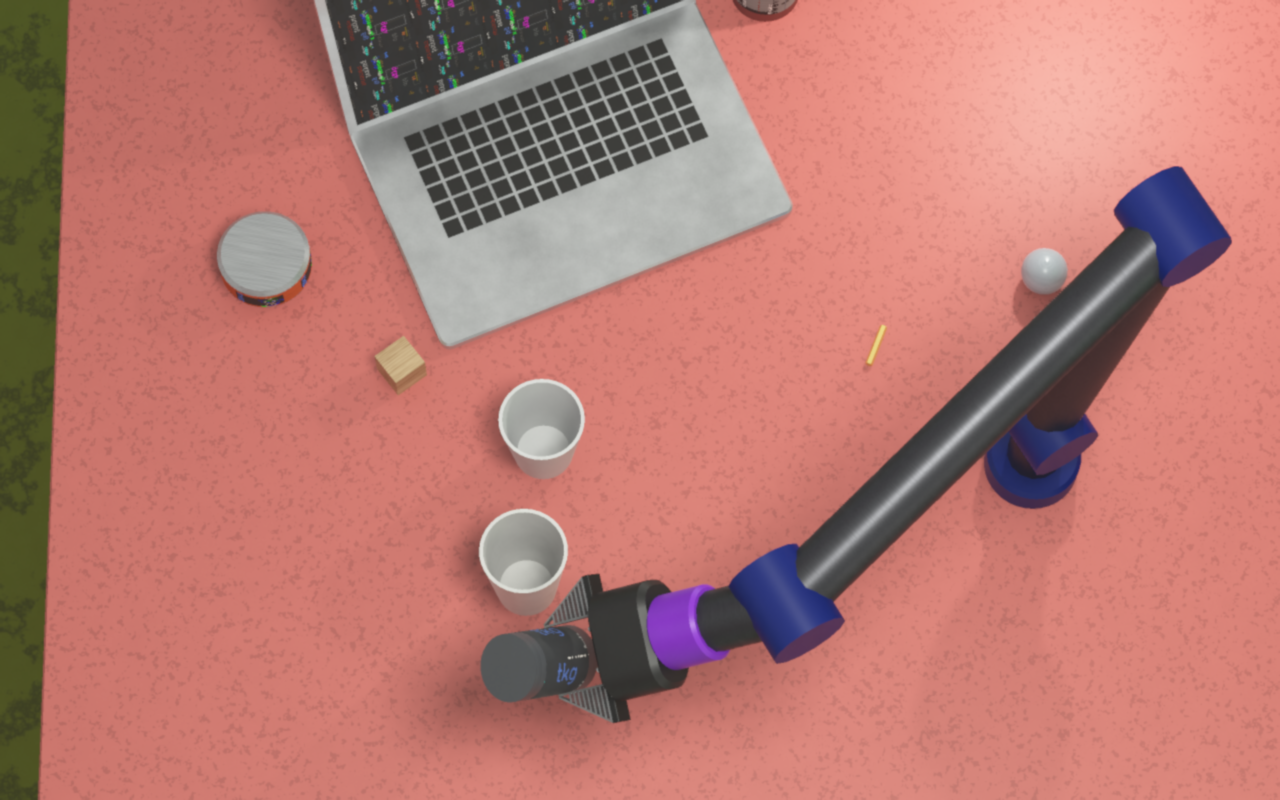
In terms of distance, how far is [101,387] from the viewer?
3179 millimetres

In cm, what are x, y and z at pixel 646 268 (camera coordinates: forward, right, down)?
(321.1, 0.6, -12.1)

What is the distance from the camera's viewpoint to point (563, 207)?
10.598 ft

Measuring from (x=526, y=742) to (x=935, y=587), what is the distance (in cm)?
39.2

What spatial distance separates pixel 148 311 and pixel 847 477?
26.03 inches

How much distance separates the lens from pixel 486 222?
3223 millimetres

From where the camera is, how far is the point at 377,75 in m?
3.204

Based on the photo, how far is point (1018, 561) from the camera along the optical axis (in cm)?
312.5

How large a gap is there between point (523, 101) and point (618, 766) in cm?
64.4

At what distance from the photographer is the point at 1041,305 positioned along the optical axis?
3.211m

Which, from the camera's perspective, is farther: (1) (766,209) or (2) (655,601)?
(1) (766,209)

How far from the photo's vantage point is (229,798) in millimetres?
3046

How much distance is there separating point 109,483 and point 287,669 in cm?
24.2

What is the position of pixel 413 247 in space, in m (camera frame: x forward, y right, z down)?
(3.215, -0.209, -0.141)

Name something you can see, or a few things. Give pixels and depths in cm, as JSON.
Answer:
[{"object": "can", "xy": [264, 259], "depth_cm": 318.6}, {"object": "cup", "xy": [542, 426], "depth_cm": 316.3}]

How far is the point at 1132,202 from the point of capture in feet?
8.907

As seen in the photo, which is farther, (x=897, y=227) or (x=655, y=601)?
(x=897, y=227)
